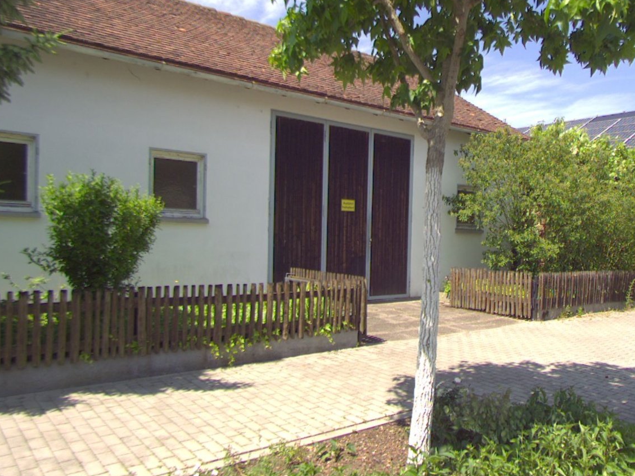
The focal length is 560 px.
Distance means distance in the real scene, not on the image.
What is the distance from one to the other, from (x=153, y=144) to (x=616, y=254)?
1062 centimetres

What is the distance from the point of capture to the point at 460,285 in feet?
33.9

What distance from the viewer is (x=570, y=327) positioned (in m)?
8.29

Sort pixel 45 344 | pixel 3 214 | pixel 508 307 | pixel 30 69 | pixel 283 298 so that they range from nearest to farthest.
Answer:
pixel 30 69 < pixel 45 344 < pixel 283 298 < pixel 3 214 < pixel 508 307

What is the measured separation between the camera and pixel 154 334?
5539 mm

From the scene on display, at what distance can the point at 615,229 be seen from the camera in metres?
10.4

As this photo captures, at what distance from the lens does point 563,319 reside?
362 inches

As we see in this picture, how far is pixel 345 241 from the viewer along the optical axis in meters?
10.2

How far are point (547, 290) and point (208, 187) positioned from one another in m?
5.77

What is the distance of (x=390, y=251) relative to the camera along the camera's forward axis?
35.7 ft

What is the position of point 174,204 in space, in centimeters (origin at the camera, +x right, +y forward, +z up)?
(-210, 871, 48)

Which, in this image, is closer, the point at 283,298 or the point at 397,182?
the point at 283,298

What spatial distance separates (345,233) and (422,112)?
6888 mm

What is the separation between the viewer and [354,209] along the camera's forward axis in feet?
34.0

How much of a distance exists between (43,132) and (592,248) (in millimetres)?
9590

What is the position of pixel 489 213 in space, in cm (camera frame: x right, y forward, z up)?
(394, 1240, 54)

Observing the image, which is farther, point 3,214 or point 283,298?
point 3,214

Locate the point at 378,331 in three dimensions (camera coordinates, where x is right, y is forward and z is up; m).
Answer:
(0.89, 7.95, -1.29)

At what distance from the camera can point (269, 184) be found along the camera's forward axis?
944 centimetres

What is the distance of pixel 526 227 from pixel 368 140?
3405 mm

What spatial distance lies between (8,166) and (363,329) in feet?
16.3

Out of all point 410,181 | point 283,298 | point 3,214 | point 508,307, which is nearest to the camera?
point 283,298

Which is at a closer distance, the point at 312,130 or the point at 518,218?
the point at 312,130
